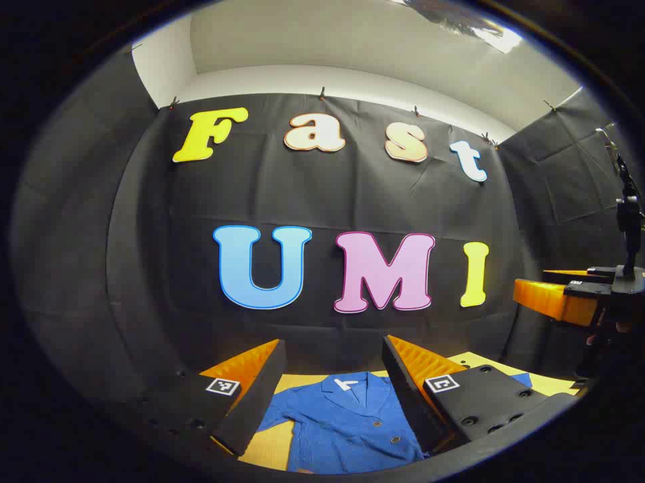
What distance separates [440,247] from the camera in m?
0.665

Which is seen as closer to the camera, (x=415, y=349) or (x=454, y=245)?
(x=415, y=349)

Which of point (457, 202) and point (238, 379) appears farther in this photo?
point (457, 202)

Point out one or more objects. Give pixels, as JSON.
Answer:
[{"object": "yellow table", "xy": [274, 443]}]

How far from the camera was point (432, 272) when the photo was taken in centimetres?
65.8

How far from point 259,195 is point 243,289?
338 millimetres

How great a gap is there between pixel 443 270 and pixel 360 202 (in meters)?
0.392

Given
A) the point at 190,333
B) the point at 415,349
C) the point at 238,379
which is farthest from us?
the point at 190,333

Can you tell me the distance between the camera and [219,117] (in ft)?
2.163

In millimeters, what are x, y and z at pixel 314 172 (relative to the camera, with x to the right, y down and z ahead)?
(-29, -258, 668)

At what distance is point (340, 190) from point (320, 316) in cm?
45.9

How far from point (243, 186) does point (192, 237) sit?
0.261 meters

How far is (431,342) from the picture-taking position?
63.5 cm

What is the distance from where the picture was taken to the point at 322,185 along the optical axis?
0.666 meters

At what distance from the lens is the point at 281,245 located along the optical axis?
2.096 ft

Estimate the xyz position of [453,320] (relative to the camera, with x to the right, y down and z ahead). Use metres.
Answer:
(0.484, 0.334, 0.640)

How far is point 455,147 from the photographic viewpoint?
709 millimetres

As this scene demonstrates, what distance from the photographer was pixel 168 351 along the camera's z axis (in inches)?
21.64
